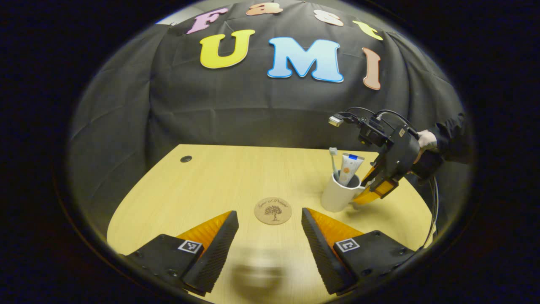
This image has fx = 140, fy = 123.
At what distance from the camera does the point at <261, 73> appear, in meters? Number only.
0.593

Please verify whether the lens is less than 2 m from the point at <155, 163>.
yes

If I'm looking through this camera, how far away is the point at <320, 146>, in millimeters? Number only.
757

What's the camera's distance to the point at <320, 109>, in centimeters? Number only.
66.3

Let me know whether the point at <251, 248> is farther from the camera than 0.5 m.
no

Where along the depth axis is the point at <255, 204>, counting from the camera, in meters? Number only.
0.349

